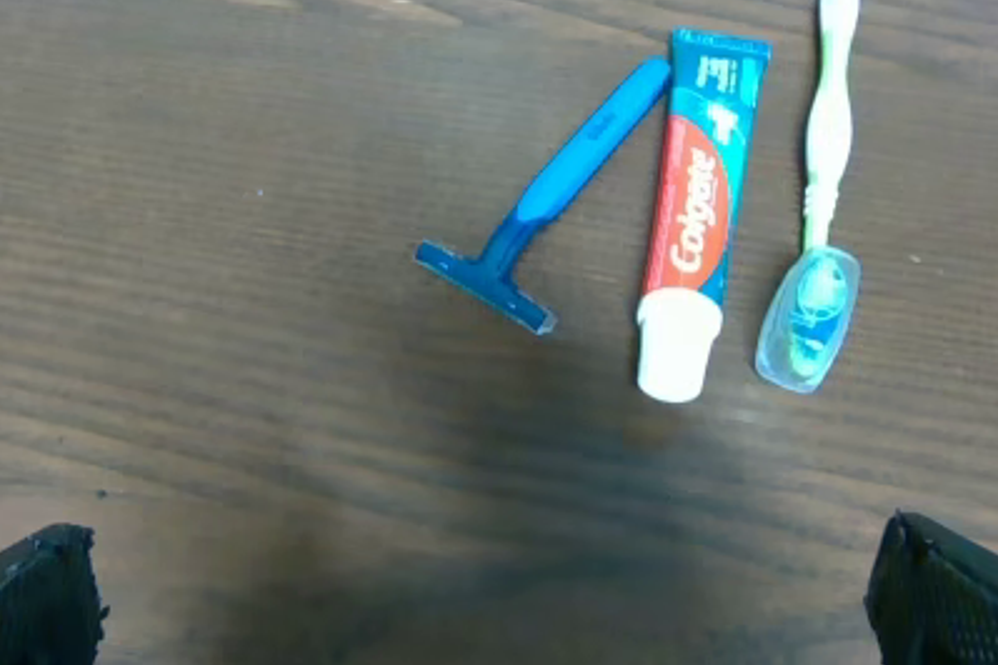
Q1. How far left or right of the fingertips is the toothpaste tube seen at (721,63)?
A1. 8cm right to line up with the toothpaste tube.

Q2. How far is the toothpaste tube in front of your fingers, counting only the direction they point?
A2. About 20cm along the axis.

